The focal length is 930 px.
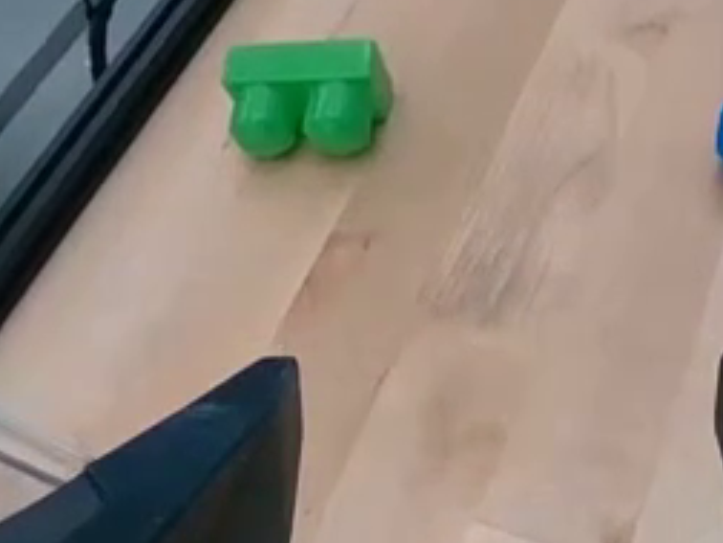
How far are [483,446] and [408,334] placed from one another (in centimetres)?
5.1

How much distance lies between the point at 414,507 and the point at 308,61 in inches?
7.12

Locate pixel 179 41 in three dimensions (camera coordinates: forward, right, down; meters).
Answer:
(0.437, -0.084, -0.107)

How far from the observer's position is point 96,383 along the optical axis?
357 millimetres

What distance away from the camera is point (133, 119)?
42.2cm

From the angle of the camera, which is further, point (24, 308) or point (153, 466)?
point (24, 308)

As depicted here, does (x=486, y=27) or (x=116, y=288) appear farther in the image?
(x=486, y=27)

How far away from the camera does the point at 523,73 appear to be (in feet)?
1.268

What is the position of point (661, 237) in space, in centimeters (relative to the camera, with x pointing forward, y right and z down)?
(32.6, 10.8, -1.2)

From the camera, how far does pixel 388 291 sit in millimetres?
344

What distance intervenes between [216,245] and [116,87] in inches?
3.85

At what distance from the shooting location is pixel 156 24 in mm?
433

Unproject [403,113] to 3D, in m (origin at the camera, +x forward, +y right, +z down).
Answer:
(0.392, 0.018, -0.067)

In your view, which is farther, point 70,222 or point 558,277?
point 70,222

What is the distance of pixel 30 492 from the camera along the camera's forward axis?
338 mm

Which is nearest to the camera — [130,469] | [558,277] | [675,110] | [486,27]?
[130,469]

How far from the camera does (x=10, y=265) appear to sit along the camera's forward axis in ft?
1.255

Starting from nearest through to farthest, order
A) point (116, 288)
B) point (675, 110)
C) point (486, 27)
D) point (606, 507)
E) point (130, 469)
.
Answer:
point (130, 469), point (606, 507), point (675, 110), point (116, 288), point (486, 27)

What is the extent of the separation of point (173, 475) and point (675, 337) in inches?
10.12

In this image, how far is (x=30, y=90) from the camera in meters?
1.878

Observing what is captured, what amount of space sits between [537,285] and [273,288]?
0.330 feet

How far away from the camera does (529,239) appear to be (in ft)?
1.118

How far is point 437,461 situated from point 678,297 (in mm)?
99
